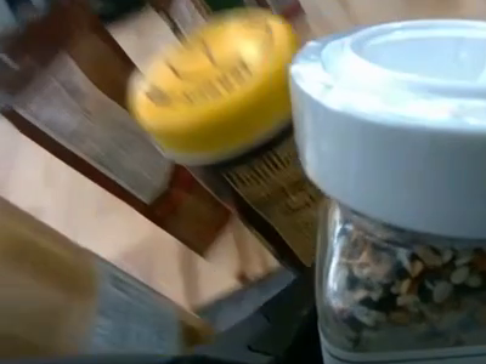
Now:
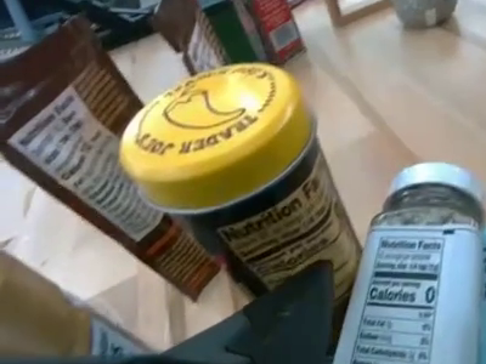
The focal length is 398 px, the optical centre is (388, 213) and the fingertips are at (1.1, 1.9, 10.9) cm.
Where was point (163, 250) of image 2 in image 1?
[171, 211]
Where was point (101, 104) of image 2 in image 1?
[102, 75]
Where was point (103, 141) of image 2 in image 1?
[107, 110]
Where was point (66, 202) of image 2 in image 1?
[78, 169]
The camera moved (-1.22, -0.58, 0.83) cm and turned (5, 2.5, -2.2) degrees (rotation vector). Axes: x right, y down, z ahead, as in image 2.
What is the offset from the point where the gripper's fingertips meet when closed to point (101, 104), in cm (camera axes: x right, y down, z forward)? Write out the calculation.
In image 1: (102, 75)
Lens distortion: small
Without the rotation = (102, 75) rotated by (-5, -2.5, 2.2) degrees = (88, 98)
Parallax in x = 88 − 101 = -13 px
Pixels from centre = 88 − 388 = -300 px
Depth = (focal length × move right − pixels from centre × move ahead) ÷ parallax = (398 × (-1.22) − (-300) × 0.83) ÷ (-13) = (-485.56 − (-249)) ÷ (-13) = -236.56 ÷ (-13) = 18.2 cm
Right of the camera ≈ -13.3 cm
Down from the camera ≈ -5.0 cm
Offset = (right, down, depth) − fingertips = (-13.3, -5.0, 18.2) − (1.1, 1.9, 10.9) = (-14.4, -6.9, 7.3) cm
Between the fingers? no
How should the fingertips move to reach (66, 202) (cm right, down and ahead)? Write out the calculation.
In image 1: (78, 169)
Lens distortion: small
Without the rotation = (78, 169) rotated by (-5, -2.5, 2.2) degrees = (53, 190)
Parallax in x = 53 − 66 = -13 px
Pixels from centre = 53 − 388 = -335 px
Depth = (focal length × move right − pixels from centre × move ahead) ÷ parallax = (398 × (-1.22) − (-335) × 0.83) ÷ (-13) = (-485.56 − (-278.05)) ÷ (-13) = -207.51 ÷ (-13) = 16.0 cm
Right of the camera ≈ -13.1 cm
Down from the camera ≈ -0.5 cm
Offset = (right, down, depth) − fingertips = (-13.1, -0.5, 16.0) − (1.1, 1.9, 10.9) = (-14.2, -2.4, 5.1) cm
Between the fingers? no
